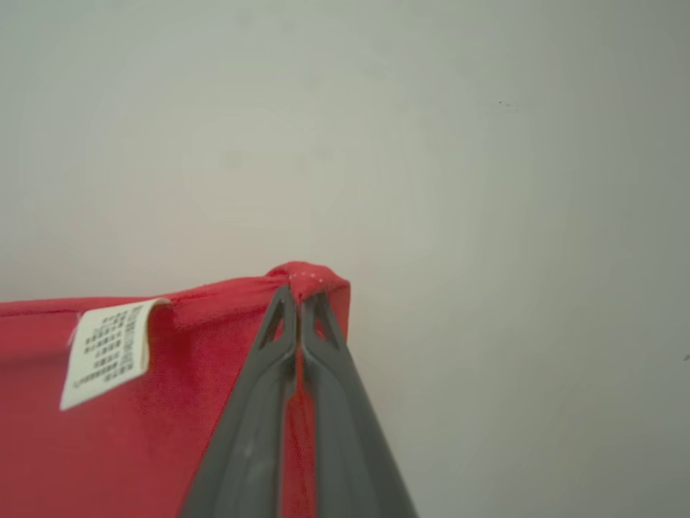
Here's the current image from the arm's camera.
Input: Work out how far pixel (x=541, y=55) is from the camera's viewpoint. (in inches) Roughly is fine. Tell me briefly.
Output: Seen from the camera, pixel (x=541, y=55) lies at a depth of 9in.
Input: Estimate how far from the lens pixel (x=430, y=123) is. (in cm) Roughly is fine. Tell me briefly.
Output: Pixel (x=430, y=123) appears at a camera distance of 23cm.
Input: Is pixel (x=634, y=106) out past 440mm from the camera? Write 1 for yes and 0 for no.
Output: 0
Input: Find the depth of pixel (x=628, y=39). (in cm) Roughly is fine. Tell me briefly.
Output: The camera sees pixel (x=628, y=39) at a depth of 21cm.
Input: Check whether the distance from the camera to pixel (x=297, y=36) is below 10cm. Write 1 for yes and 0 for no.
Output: 0
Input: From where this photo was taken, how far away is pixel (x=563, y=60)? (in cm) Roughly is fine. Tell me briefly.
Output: Pixel (x=563, y=60) has a depth from the camera of 22cm.
